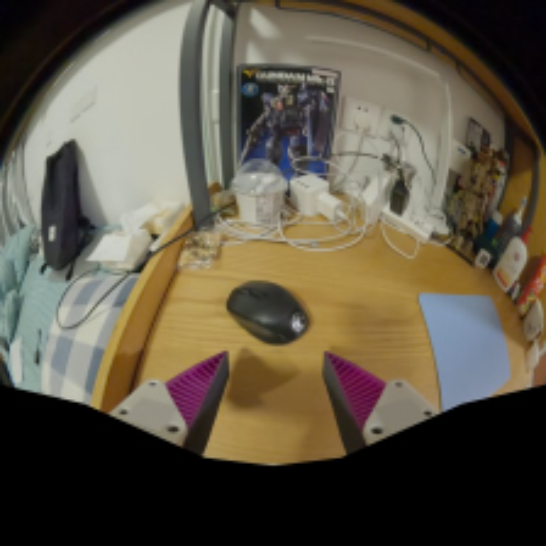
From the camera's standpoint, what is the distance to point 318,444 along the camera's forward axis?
0.15m

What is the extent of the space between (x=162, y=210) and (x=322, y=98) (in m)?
0.47

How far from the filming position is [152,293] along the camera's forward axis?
245 millimetres

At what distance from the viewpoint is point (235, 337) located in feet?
0.78

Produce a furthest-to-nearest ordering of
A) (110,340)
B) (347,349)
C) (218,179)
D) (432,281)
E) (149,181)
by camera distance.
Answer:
1. (149,181)
2. (218,179)
3. (432,281)
4. (347,349)
5. (110,340)

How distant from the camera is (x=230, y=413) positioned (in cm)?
17.8

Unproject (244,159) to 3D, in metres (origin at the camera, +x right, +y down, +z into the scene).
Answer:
(-0.060, -0.237, 0.402)

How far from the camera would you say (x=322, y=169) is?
406 mm

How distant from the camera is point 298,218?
0.40 metres

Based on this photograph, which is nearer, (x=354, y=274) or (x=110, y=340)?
(x=110, y=340)

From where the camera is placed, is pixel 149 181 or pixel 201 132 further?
pixel 149 181

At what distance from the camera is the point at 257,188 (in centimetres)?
31.8

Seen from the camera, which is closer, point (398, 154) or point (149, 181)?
point (398, 154)

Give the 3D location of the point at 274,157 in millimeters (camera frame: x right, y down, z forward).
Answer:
(2, -236, 394)

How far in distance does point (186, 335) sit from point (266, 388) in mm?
116

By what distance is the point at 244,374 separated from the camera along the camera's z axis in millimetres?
209

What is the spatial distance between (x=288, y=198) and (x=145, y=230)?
0.35 meters

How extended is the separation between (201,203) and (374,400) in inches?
13.66

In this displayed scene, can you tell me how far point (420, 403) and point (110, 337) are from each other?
273 millimetres

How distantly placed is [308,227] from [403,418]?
353 mm

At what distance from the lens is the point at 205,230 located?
13.48 inches

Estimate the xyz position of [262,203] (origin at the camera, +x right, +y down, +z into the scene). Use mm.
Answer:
(-18, -110, 331)

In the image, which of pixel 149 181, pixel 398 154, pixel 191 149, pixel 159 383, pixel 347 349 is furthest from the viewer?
pixel 149 181
